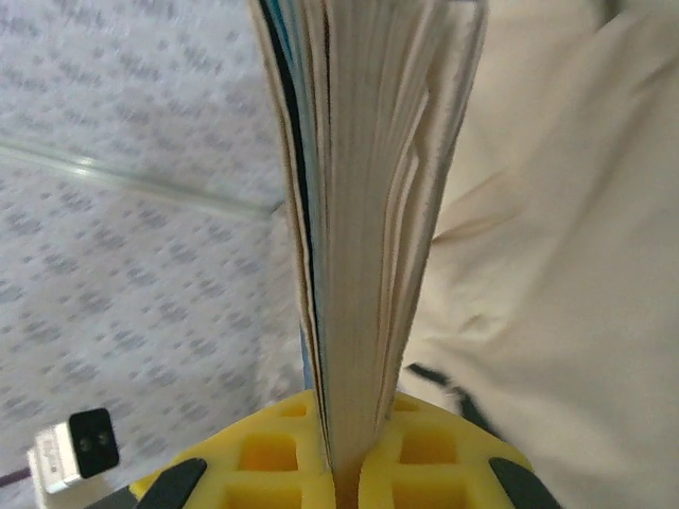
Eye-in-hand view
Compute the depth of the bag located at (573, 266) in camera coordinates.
~25.2 cm.
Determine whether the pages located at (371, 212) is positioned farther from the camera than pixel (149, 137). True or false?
False.
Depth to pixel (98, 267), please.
~72.9 cm.
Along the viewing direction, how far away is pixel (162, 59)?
~49.7 cm.
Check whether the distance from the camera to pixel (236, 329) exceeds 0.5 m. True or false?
True.
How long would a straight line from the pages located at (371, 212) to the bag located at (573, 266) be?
~24.0 cm.
